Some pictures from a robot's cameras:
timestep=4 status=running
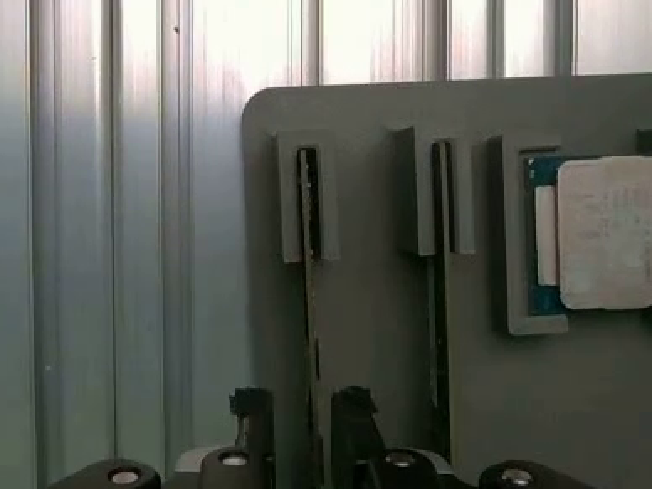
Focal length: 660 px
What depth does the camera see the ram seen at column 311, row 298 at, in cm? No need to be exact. 18
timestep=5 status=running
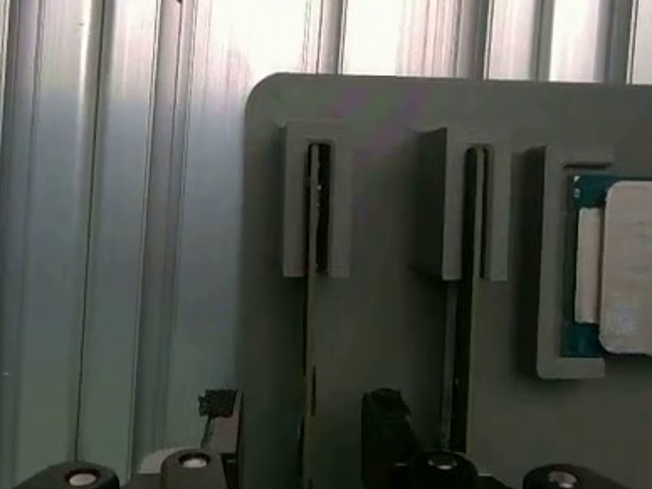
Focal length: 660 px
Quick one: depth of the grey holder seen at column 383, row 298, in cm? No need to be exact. 18
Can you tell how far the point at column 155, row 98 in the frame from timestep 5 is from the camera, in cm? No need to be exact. 17
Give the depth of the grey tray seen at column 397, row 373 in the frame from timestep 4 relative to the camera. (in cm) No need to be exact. 20
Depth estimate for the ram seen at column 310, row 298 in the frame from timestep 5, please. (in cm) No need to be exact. 15
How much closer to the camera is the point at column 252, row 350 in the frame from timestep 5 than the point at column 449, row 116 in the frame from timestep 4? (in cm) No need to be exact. 3
